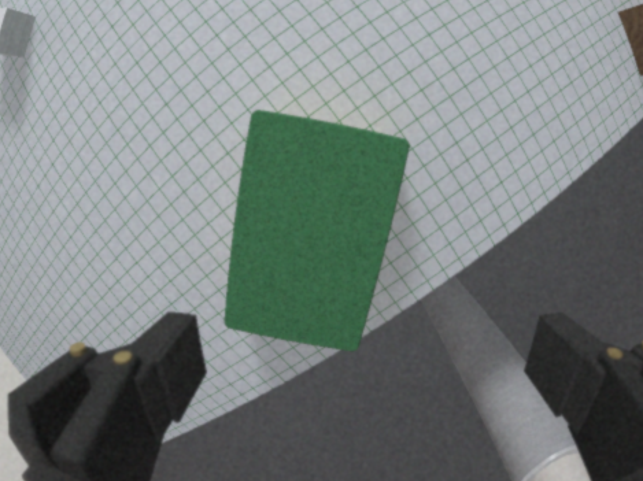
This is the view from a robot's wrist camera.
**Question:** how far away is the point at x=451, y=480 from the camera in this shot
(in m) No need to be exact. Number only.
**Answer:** 1.17

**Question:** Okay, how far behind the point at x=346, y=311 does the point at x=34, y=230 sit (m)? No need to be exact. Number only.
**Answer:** 0.03

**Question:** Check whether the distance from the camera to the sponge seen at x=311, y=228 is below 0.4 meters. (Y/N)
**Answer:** Y.

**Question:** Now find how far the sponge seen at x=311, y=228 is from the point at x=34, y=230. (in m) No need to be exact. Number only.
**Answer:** 0.21

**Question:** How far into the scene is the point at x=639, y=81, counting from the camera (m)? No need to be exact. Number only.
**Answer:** 0.16

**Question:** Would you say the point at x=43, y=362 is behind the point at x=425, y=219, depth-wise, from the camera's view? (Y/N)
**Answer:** Y.

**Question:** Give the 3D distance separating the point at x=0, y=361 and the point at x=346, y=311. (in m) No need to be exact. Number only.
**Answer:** 0.35

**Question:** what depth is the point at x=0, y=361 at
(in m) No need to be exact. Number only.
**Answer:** 0.23

